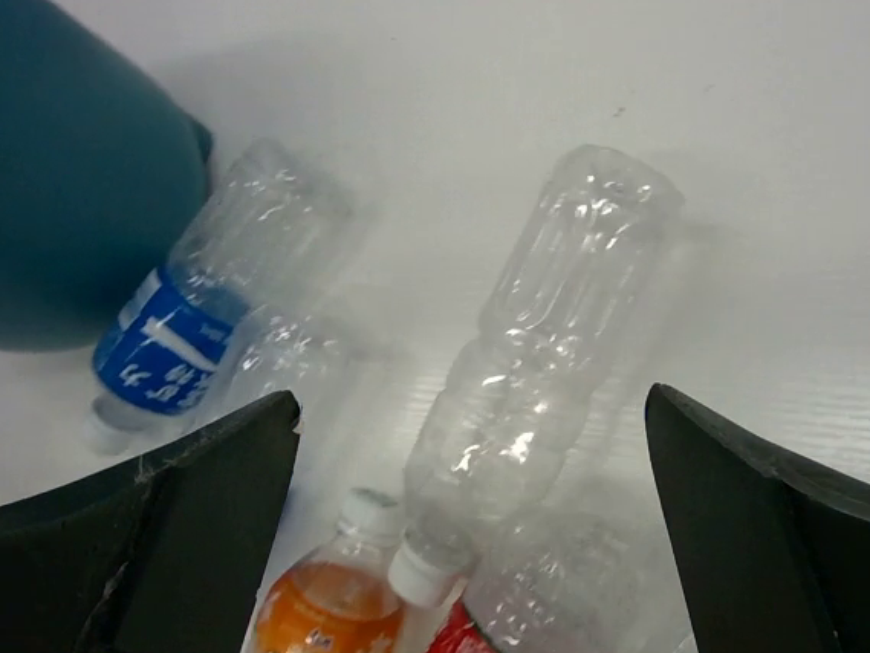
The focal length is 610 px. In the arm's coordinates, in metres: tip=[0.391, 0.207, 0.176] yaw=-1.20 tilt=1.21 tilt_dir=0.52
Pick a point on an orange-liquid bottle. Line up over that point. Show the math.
Orange-liquid bottle: pixel (329, 627)
Going straight down, the gripper lands at: (605, 456)
Error right in the image: about -0.110 m
Error up in the image: about -0.071 m
Image right, in the arm's axes = (cos(yaw), sin(yaw)) = (cos(-1.20), sin(-1.20)) = (0.362, -0.932)
Image up, in the arm's axes = (-sin(yaw), cos(yaw)) = (0.932, 0.362)
Move = error right * image right + error up * image up = -0.110 * (0.362, -0.932) + (-0.071) * (0.932, 0.362) = (-0.106, 0.077) m
Target = tip + move = (0.391, 0.207) + (-0.106, 0.077) = (0.285, 0.284) m
Distance to move = sqrt((-0.106)^2 + 0.077^2) = 0.131 m
Lined up before moving (within 0.02 m)? 0.131 >= 0.02, so no
